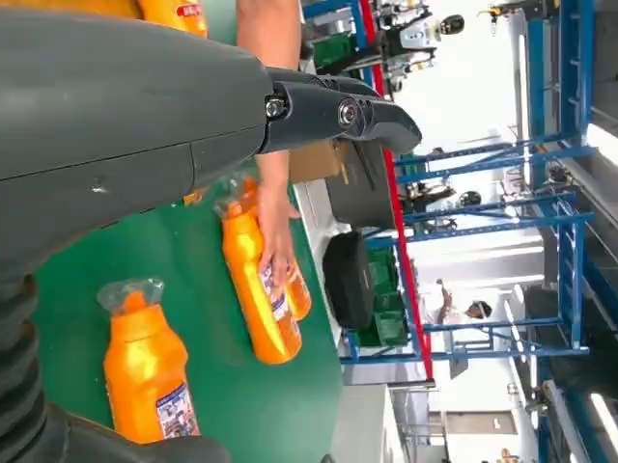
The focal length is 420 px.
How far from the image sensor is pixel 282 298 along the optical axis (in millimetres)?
730

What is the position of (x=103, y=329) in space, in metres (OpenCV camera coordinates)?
(-0.206, 0.099, 0.417)

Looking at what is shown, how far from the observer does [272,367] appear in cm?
81.7

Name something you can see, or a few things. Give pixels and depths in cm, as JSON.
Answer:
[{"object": "orange bottle", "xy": [147, 370], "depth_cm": 38.8}]

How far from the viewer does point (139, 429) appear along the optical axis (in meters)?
0.386

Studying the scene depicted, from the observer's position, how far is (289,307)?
0.762 meters

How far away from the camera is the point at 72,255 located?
0.392 m

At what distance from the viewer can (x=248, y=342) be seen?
2.396ft

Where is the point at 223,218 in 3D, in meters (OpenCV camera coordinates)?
(-0.137, -0.021, 0.666)

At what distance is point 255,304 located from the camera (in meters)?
0.680

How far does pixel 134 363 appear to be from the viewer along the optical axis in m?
0.386
